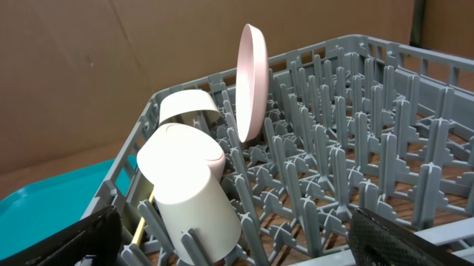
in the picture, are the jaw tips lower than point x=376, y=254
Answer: No.
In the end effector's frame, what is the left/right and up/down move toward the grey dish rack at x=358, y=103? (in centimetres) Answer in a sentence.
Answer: Shift 21.6 cm right and 5.9 cm down.
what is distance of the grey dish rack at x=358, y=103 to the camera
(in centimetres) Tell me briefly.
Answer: About 42.4 cm from the camera.
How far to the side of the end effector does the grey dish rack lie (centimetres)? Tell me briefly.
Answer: Just about 21.6 cm right.
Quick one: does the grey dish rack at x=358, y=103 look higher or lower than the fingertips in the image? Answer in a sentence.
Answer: The grey dish rack at x=358, y=103 is higher in the image.
